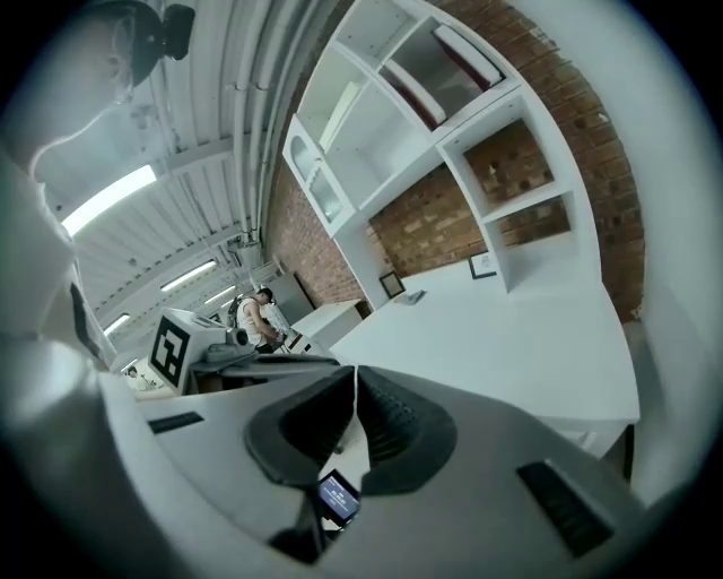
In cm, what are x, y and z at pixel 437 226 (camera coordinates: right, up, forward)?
(39.7, 30.4, 80.7)

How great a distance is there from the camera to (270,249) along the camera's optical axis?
3425 mm

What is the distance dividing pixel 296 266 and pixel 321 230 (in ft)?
4.101

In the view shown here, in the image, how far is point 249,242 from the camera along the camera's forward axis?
3.165 m

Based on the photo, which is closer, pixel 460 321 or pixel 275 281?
pixel 460 321

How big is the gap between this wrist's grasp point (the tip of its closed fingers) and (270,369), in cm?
7.9

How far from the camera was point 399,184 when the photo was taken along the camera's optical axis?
0.631 metres

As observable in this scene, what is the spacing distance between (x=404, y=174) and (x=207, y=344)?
0.684 metres

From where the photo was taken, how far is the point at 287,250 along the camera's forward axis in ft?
8.673

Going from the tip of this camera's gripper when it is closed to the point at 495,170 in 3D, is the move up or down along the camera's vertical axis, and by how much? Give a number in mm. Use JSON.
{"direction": "up", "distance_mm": 507}

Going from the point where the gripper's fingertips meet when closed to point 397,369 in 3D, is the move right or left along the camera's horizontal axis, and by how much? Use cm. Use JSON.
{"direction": "right", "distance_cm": 11.5}

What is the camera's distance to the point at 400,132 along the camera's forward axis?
1.983ft

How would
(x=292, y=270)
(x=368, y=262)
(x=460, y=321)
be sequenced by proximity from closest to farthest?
(x=460, y=321), (x=368, y=262), (x=292, y=270)

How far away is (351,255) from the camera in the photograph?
101.3cm

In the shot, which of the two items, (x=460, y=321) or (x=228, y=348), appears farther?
(x=460, y=321)

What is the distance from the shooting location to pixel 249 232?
9.001ft

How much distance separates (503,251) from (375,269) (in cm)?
72.5

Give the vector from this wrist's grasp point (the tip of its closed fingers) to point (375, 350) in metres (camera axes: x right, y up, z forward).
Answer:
(0.066, -0.192, 0.524)

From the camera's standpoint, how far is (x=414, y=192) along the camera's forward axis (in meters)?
0.800

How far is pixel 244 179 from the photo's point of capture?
5.265 ft

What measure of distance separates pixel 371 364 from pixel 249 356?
46.1 centimetres

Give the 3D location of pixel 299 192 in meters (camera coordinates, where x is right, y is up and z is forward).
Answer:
(-0.613, 0.949, 1.566)

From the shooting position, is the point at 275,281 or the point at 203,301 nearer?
the point at 275,281

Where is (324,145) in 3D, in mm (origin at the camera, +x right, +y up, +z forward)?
(-162, 643, 645)

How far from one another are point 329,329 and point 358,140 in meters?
1.359

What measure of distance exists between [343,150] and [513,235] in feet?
2.848

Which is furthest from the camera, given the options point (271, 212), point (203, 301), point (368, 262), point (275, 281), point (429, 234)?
point (203, 301)
